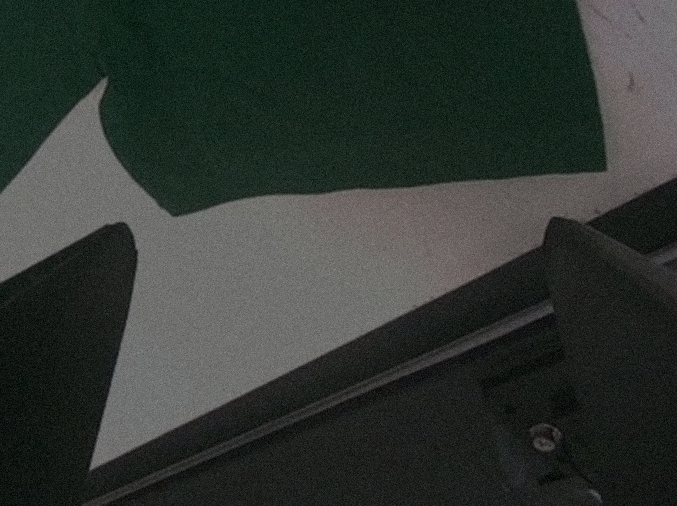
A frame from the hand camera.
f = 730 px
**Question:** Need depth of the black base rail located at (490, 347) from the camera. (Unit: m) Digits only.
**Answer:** 0.33

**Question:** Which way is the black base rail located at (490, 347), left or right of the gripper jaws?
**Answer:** right

